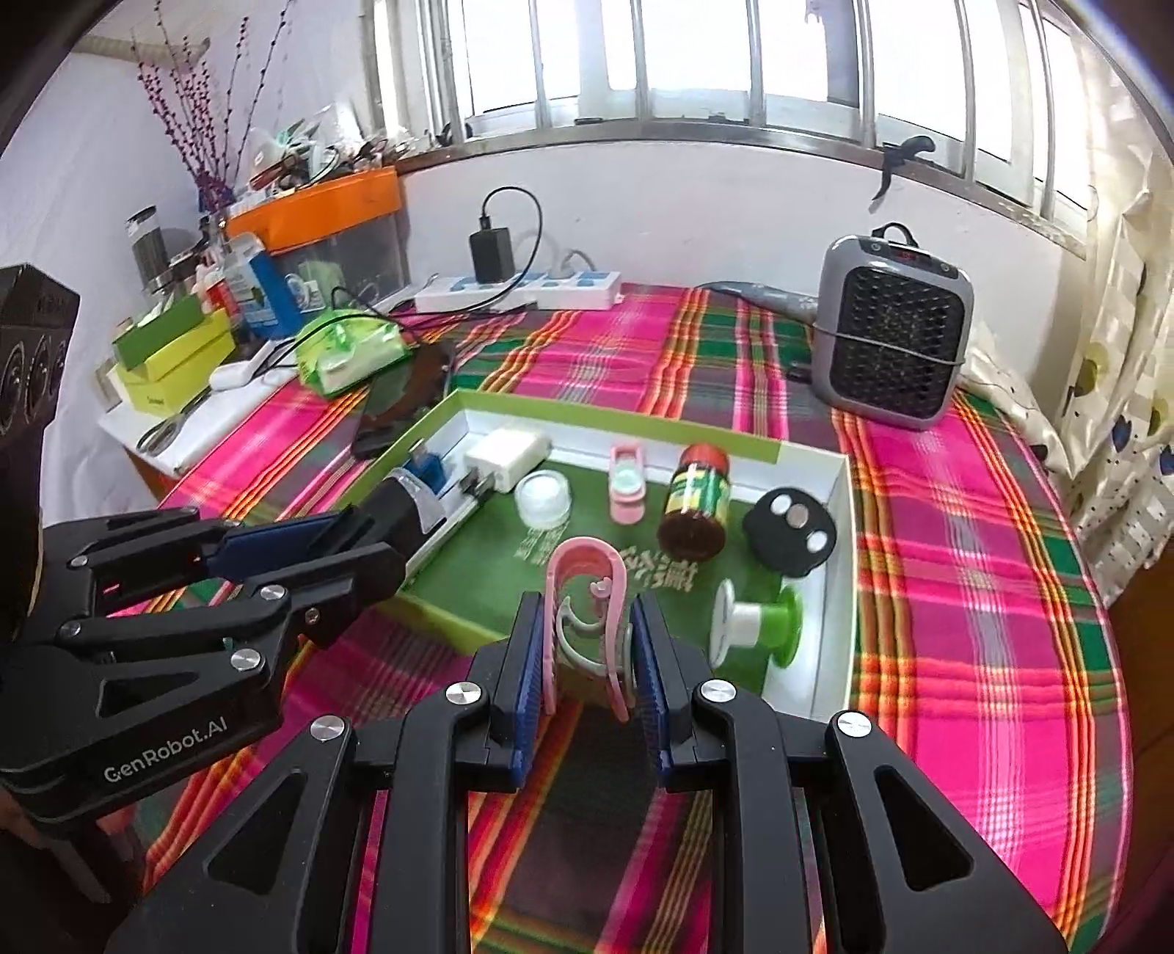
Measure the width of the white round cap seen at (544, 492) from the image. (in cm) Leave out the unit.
2.7
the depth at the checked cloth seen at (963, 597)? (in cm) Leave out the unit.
17.1
